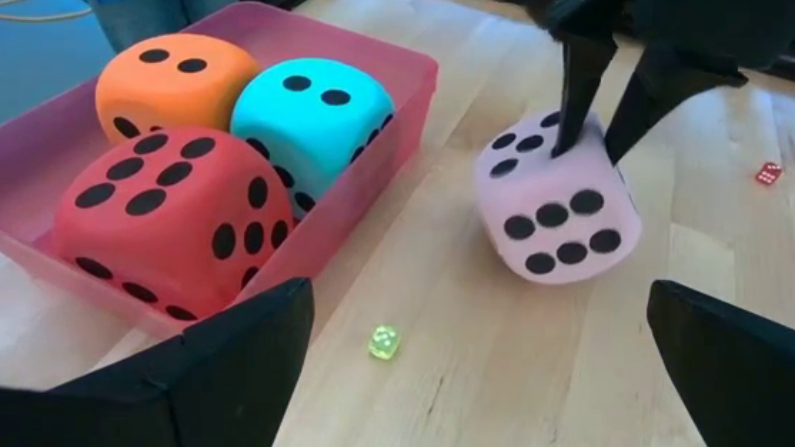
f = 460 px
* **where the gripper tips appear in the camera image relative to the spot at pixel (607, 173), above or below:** below
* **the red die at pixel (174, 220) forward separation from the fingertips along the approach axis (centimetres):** 8.1
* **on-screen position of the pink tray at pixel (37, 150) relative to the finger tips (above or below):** above
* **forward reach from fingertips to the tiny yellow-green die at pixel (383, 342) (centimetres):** 12.6
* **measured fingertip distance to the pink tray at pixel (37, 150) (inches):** 12.5
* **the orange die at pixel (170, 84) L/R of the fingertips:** left
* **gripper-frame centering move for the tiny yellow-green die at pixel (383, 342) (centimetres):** 3.9 to the left; 10.0 down
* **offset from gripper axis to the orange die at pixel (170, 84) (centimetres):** 16.0 to the left; 3.8 up
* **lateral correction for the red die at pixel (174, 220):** left
